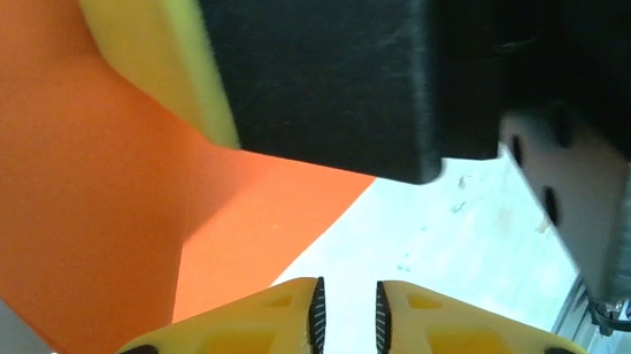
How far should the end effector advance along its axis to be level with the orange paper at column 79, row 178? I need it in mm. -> Approx. 9 millimeters.
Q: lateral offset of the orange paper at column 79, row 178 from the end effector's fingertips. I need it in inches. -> Best guess: 2.2 inches to the left.
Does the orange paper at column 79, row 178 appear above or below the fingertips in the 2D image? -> In the 2D image, the orange paper at column 79, row 178 is above the fingertips.
